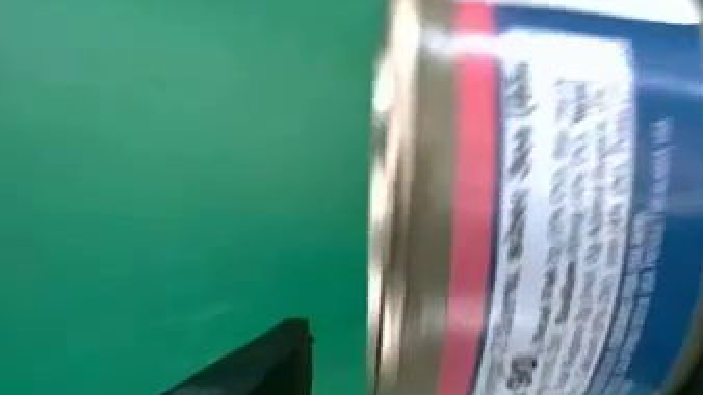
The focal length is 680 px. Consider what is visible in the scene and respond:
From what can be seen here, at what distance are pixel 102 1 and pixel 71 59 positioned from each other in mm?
16

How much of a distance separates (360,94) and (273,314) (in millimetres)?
57

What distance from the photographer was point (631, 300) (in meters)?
0.078

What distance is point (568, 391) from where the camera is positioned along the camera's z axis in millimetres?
84

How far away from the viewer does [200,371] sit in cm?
8.3

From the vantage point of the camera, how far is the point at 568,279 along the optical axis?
0.076m

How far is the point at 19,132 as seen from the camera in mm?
167

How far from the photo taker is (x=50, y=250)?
16.6 centimetres

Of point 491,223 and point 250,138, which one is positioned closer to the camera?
point 491,223

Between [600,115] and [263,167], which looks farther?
[263,167]

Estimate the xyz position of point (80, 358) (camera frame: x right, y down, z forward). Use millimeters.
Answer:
(-65, 39, 167)

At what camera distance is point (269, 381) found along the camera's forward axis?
87 mm

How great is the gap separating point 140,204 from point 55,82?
0.035m

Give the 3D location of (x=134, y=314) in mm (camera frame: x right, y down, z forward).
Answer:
(-52, 29, 166)

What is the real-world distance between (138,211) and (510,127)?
0.114 m

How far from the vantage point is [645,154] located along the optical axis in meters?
0.075

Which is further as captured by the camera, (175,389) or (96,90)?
(96,90)

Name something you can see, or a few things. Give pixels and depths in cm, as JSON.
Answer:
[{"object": "blue tin", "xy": [554, 179], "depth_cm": 7.4}]
